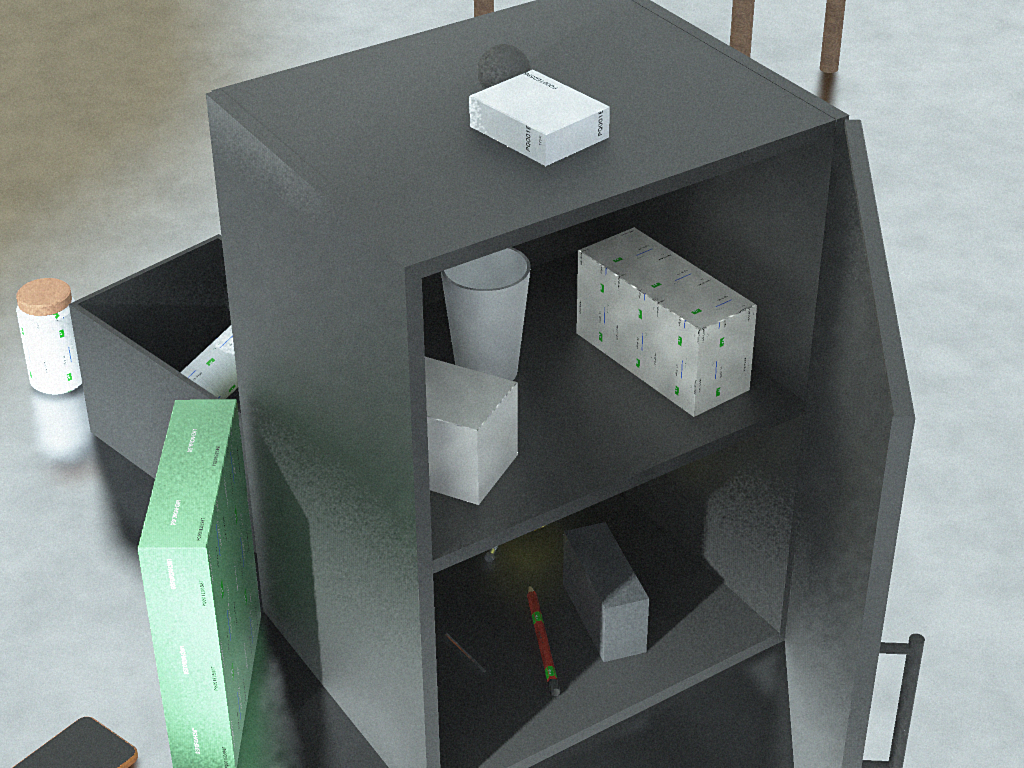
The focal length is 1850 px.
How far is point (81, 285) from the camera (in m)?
2.30
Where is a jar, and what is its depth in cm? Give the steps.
Location: (48, 335)
Edges: (43, 278), (53, 393)
Size in the image = sqrt((53 - 43)**2 + (393 - 278)**2) = 115 px
True size ~ 13.2 cm
Distance from the camera = focal length * true size / size in the image = 1850 * 13.2 / 115 = 212.3 cm
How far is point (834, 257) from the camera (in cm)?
147.8
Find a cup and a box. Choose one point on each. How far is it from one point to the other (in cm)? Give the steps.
Cup: at (488, 311), depth ~ 156.9 cm
Box: at (539, 117), depth ~ 139.6 cm
Offset in the image plane ~ 14.5 cm
Depth offset = 156.9 - 139.6 = 17.3 cm
Distance = sqrt(offset in the image plane**2 + depth offset**2) = sqrt(14.5**2 + 17.3**2) = 22.6 cm
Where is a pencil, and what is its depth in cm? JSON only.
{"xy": [543, 643], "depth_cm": 174.8}
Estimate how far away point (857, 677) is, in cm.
126.6
